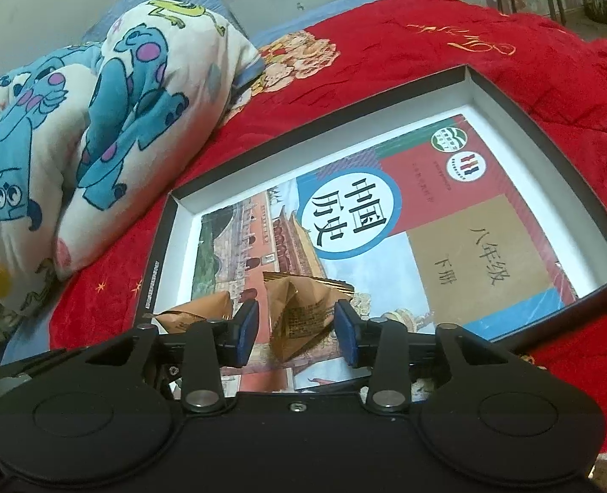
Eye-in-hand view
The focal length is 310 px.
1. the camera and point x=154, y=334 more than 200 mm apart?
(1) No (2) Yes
1
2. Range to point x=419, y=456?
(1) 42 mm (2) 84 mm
1
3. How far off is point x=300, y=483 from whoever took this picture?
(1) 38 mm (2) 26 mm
1
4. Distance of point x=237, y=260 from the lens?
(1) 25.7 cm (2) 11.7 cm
1
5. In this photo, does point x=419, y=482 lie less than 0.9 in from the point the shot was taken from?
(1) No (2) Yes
1
